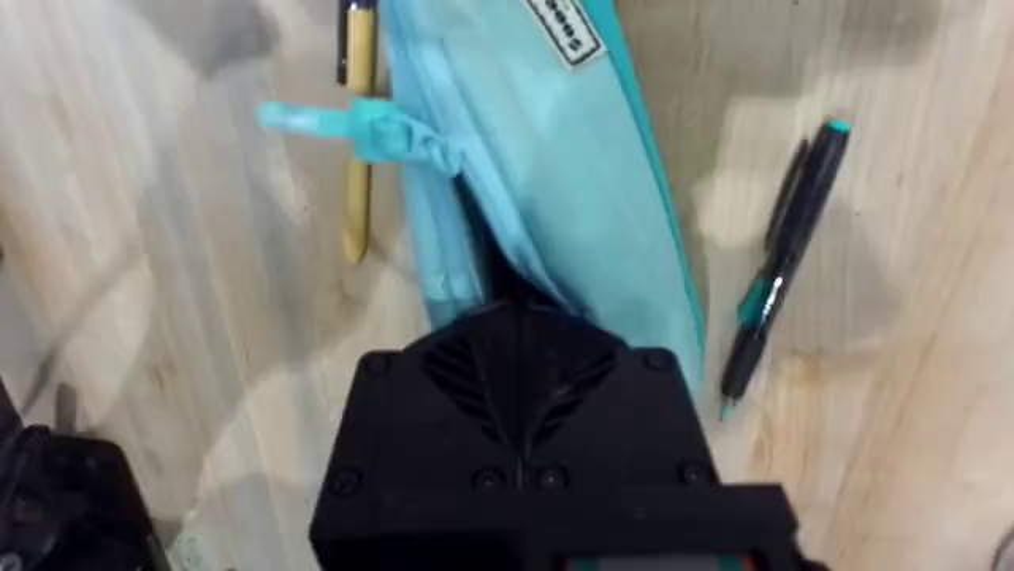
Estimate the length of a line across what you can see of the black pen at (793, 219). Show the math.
Actual size ≈ 13.2 cm
Endpoints: (722, 398), (833, 121)
Size in pixels = √((833 − 722)² + (398 − 121)²) = 298 px
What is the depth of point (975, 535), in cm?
29.7
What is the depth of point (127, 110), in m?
0.271
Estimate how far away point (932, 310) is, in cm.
25.1
